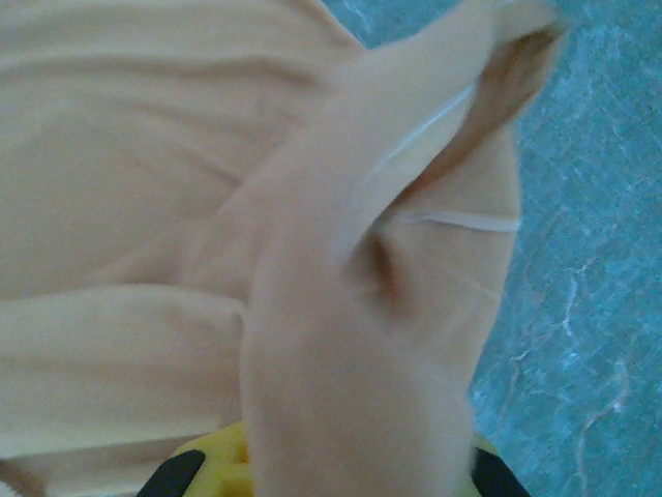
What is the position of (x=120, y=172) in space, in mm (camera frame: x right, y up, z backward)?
(-117, 44, -231)

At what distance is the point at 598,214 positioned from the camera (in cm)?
29.3

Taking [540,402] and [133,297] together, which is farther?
[540,402]

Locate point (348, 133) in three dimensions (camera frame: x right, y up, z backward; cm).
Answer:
(1.4, 7.2, -25.3)

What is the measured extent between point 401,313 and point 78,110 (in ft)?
0.737

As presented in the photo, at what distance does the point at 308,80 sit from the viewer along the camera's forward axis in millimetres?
262

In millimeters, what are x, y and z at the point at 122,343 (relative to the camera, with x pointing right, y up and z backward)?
(-112, -51, -222)

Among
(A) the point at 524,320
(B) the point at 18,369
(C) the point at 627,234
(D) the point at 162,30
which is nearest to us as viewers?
(B) the point at 18,369

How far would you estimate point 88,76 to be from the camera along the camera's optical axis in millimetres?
235

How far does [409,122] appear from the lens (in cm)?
25.9

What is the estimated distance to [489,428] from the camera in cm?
25.2

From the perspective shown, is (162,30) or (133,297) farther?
(162,30)

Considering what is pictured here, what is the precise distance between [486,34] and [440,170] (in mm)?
109

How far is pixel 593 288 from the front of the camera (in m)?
0.282

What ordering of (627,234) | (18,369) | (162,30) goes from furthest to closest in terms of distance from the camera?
(627,234), (162,30), (18,369)

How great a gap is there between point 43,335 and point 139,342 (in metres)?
0.048

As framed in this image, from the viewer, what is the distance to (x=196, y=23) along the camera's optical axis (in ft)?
0.830

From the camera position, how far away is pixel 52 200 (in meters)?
0.221

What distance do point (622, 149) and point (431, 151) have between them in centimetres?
16.0

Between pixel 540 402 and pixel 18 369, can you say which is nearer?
pixel 18 369

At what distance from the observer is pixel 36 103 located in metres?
0.227

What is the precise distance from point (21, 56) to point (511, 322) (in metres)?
0.336

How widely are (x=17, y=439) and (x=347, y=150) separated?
0.235 meters
